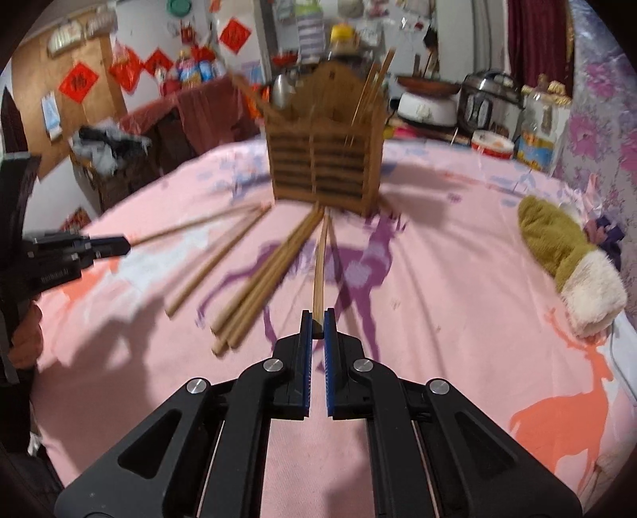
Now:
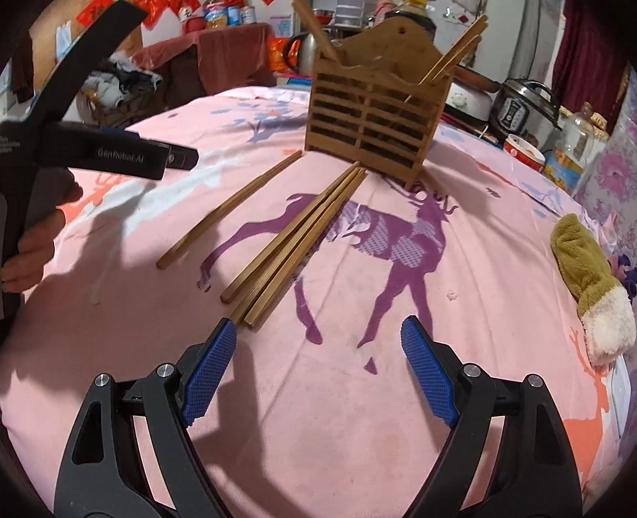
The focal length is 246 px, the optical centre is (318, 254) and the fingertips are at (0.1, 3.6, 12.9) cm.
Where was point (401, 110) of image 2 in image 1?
[343, 151]
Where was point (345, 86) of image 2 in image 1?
[293, 141]
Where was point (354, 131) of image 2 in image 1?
[309, 179]
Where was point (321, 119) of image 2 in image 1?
[282, 174]
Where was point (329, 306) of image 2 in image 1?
[288, 327]
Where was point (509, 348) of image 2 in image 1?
[459, 342]
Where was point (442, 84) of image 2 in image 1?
[369, 119]
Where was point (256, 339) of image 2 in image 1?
[237, 357]
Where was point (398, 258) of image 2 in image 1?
[347, 280]
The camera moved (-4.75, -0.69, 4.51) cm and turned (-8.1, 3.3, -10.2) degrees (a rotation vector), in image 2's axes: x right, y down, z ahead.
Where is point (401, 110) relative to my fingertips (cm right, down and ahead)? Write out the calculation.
Same point in image 1: (343, 151)
Lens distortion: too large to triangulate
Depth by eye ~ 20.5 cm
Right of the camera ~ 8.3 cm
Down from the camera ~ -14.4 cm
Offset = (right, down, depth) - fingertips = (8.3, -14.4, 20.5) - (0.1, 3.6, 12.9) = (8.2, -18.0, 7.6) cm
Between the fingers? no
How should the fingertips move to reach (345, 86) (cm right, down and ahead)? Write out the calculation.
Same point in image 1: (293, 141)
Lens distortion: too large to triangulate
Depth by eye ~ 21.4 cm
Right of the camera ~ 2.8 cm
Down from the camera ~ -17.8 cm
Offset = (right, down, depth) - fingertips = (2.8, -17.8, 21.4) - (0.1, 3.6, 12.9) = (2.7, -21.4, 8.5) cm
Between the fingers? no
